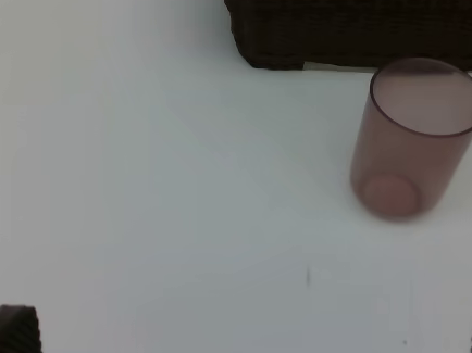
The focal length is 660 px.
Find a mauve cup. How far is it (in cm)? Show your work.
Location: (424, 113)
Edges: (400, 216), (437, 61)
Size in pixels = √((437 − 400)² + (216 − 61)²) = 159 px
Actual size ≈ 10.2 cm
Depth = focal length × actual size ÷ size in pixels = 660 × 10.2 ÷ 159 = 42.3 cm
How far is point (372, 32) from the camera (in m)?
0.50
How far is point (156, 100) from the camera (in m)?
0.51
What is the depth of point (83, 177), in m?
0.46
